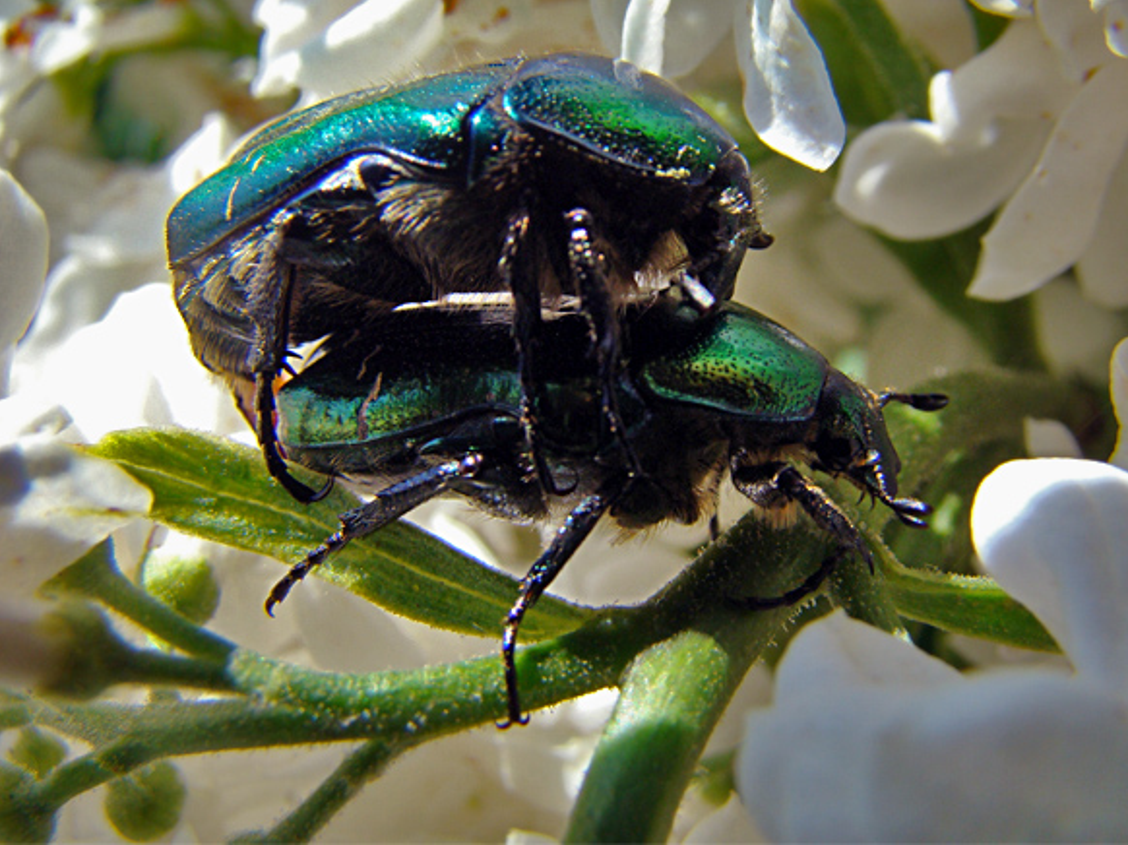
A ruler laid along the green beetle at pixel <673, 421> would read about 0.019 m.
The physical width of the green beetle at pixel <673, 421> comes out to 0.011 m.
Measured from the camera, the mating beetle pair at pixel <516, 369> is 0.053 m away.
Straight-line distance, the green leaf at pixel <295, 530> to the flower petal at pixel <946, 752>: 0.021 m.
